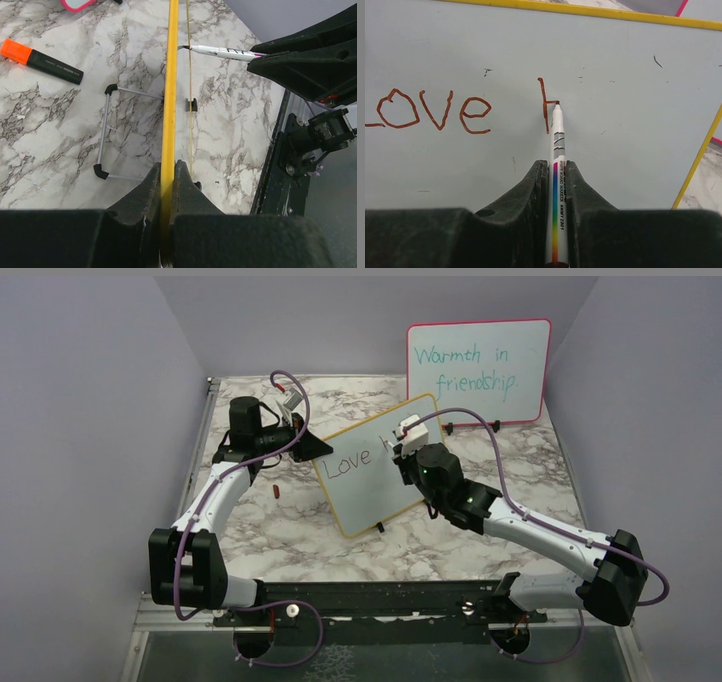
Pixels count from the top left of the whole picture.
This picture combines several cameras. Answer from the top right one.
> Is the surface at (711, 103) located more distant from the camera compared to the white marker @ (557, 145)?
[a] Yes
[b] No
a
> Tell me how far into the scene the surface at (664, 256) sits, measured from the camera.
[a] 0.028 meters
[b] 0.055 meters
a
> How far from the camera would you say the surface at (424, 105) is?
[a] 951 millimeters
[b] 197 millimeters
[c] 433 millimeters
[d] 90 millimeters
b
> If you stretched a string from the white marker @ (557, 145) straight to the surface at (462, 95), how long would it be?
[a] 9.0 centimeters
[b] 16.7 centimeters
a
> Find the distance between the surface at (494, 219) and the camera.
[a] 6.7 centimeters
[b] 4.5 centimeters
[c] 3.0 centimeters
a
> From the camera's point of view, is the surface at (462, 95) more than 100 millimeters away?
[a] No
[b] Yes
b
